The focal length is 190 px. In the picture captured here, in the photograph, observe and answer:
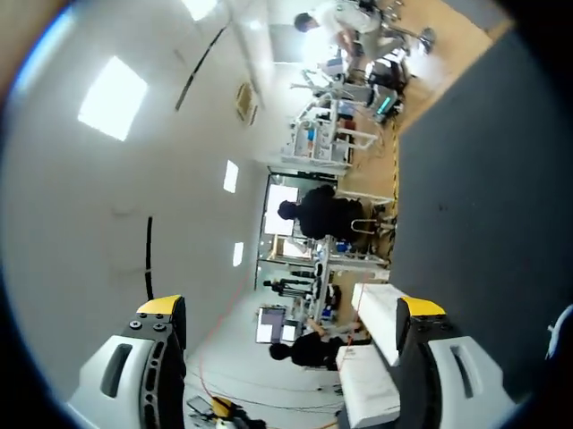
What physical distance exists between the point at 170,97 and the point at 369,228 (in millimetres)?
2505

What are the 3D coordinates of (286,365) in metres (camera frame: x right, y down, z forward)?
(-0.079, 2.601, 2.585)

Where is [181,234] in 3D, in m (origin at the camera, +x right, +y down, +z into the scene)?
(-1.531, 0.221, 2.304)

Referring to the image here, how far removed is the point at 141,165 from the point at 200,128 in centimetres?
122.6

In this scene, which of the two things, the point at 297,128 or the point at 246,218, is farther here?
the point at 246,218

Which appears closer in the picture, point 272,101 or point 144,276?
point 144,276

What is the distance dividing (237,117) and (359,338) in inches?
172.88

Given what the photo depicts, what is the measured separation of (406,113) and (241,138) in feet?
11.029

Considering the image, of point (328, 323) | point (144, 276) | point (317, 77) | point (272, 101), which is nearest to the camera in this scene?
point (144, 276)

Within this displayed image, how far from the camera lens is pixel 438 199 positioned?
306 millimetres

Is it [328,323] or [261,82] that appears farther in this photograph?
[261,82]

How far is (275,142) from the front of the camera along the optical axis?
187.28 inches

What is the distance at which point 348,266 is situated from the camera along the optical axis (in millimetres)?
1938

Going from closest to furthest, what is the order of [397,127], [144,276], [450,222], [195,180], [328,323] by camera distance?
[450,222]
[144,276]
[397,127]
[195,180]
[328,323]

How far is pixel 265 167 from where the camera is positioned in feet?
19.425

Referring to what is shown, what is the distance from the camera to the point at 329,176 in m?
5.866

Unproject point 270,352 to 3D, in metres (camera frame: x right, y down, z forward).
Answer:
(-0.218, 1.421, 1.628)

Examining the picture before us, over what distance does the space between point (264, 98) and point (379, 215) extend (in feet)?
15.329

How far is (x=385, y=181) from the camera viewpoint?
7.423 ft

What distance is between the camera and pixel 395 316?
26.3cm

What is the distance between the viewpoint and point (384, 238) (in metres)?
2.127

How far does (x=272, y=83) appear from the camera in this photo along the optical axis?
4697mm

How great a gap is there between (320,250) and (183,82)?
2635mm
